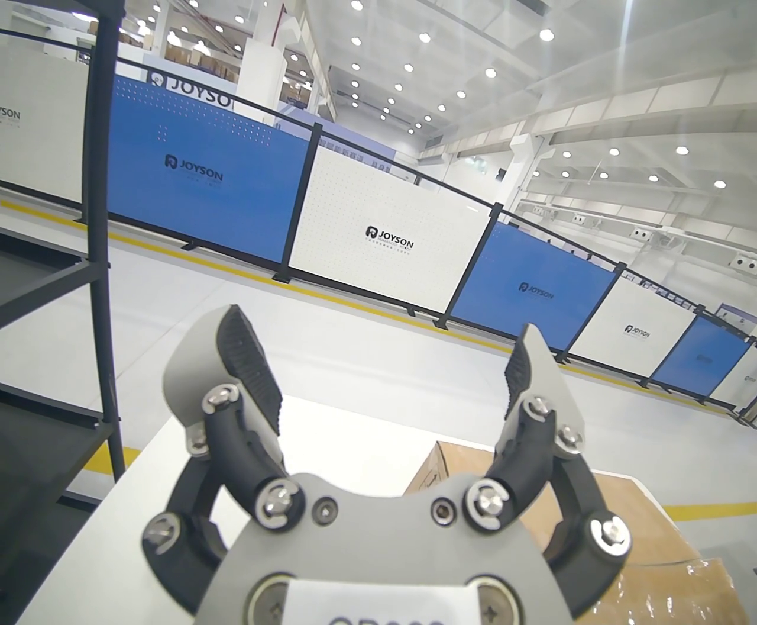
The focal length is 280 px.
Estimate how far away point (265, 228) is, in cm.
214.3
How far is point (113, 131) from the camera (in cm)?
172.2
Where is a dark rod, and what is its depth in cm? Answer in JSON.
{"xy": [282, 274], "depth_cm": 233.4}
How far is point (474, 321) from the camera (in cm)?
280.3
